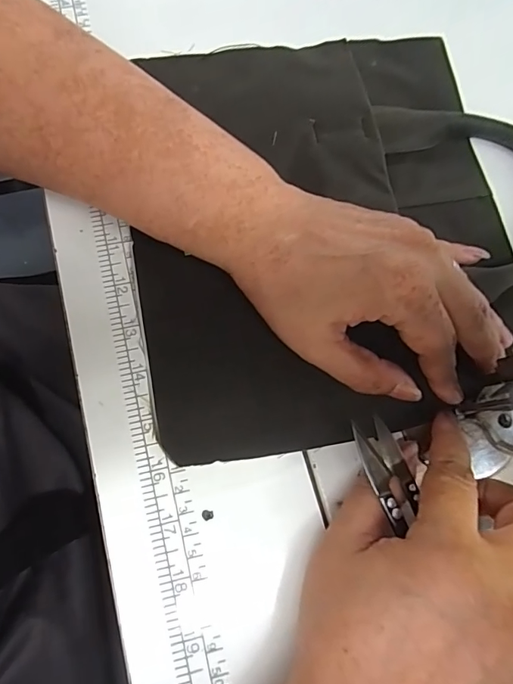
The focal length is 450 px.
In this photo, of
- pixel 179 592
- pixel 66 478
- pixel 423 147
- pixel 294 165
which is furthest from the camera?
pixel 66 478

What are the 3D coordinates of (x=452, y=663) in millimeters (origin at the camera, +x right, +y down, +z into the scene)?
(67, 115, 179)

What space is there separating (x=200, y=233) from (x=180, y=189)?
0.89 inches

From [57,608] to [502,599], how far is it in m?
0.307

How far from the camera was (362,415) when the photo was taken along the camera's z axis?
24.1 centimetres

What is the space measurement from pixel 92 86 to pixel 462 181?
228 millimetres

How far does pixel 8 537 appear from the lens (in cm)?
31.1

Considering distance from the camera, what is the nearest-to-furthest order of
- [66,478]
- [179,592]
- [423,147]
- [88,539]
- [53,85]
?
[53,85] → [179,592] → [423,147] → [88,539] → [66,478]

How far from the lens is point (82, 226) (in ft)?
0.783

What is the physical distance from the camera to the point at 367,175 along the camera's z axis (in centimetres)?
27.7

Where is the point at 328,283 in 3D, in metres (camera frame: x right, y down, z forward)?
(0.030, -0.027, 0.210)

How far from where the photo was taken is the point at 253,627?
212 millimetres

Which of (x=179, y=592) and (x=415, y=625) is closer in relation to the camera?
(x=415, y=625)

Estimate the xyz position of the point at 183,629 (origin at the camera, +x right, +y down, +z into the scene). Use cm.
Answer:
(-3.6, 13.1, 20.6)

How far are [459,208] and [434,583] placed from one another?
0.212m

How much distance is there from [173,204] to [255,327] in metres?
0.079

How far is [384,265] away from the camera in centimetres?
20.2

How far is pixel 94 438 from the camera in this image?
0.709ft

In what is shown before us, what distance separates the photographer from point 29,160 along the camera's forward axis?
7.64 inches

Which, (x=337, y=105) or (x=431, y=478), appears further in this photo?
(x=337, y=105)

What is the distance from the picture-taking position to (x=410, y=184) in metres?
0.288

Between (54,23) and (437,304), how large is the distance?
0.694 feet

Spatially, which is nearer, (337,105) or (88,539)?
(337,105)
